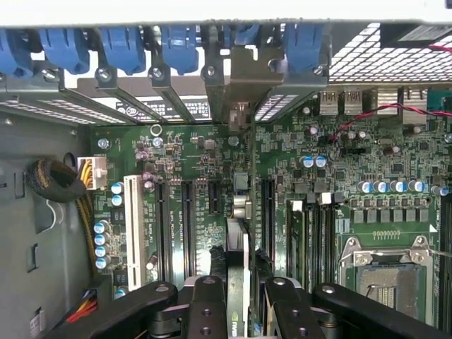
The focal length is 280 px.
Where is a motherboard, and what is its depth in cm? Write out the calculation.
Position in the image: (346, 203)
Endpoints: (108, 183), (443, 218)
Size in the image = sqrt((443 - 108)^2 + (218 - 183)^2) = 337 px
Real size: about 26.5 cm
Depth = focal length * real size / size in the image = 280 * 26.5 / 337 = 22.0 cm
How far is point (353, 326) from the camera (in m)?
0.09
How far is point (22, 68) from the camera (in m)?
0.10
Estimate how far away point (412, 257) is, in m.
0.22
